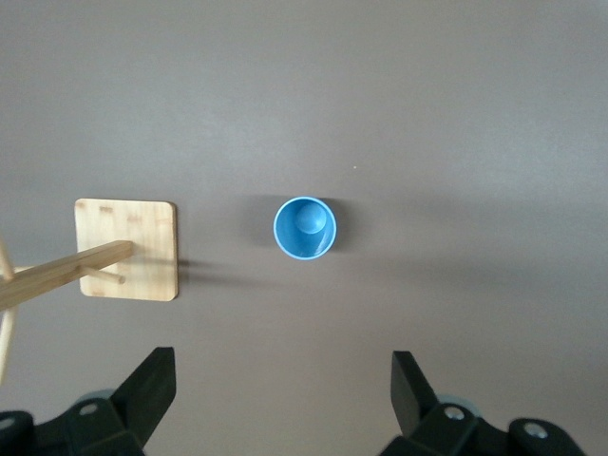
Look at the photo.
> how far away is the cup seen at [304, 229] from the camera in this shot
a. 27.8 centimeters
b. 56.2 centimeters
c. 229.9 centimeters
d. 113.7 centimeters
b. 56.2 centimeters
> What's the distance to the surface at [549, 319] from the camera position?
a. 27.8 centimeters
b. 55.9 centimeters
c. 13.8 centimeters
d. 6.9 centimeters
b. 55.9 centimeters
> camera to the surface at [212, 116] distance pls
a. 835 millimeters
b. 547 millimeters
b. 547 millimeters
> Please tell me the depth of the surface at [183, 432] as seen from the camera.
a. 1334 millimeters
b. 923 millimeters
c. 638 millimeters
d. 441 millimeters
c. 638 millimeters
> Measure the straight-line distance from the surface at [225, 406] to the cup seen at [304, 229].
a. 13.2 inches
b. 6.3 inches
a. 13.2 inches
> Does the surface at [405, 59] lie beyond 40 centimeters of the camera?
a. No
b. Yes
b. Yes
